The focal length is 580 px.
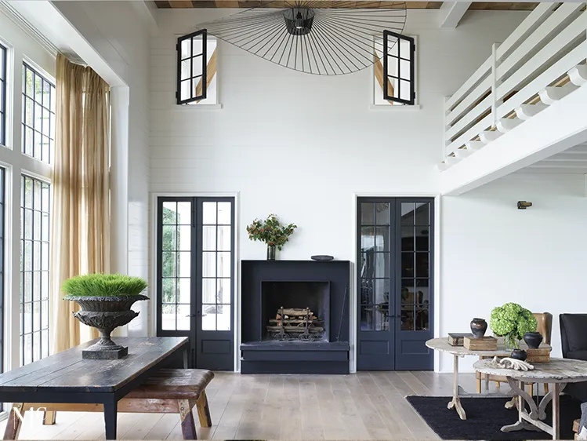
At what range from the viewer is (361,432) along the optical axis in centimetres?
489

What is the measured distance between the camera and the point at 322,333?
7.67m

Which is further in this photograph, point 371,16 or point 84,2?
point 371,16

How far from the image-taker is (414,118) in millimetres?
7698

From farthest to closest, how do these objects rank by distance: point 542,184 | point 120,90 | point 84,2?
point 542,184 > point 120,90 > point 84,2

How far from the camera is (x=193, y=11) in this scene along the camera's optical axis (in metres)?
7.71

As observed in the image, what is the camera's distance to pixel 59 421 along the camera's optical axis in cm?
511

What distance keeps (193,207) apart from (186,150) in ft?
2.50

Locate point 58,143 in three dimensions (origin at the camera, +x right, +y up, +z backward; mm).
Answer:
(-2331, 765, -5759)

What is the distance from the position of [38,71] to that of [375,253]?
453 cm

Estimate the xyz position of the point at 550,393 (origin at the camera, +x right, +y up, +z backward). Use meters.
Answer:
(2.19, -1.47, -4.94)

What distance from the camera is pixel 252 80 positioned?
7696mm

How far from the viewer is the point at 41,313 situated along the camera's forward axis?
19.1ft

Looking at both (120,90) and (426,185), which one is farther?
(426,185)

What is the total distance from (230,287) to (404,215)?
8.21ft

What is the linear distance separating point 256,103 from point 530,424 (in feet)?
16.3

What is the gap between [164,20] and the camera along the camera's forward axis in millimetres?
7681

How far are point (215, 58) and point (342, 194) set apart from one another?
8.10 ft

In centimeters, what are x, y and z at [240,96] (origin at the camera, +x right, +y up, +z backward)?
(-71, 165, -769)

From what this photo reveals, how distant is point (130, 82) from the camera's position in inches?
260

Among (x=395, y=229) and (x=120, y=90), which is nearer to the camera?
(x=120, y=90)

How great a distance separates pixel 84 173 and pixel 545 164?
16.9 ft

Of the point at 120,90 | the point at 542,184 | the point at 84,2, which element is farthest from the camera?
the point at 542,184
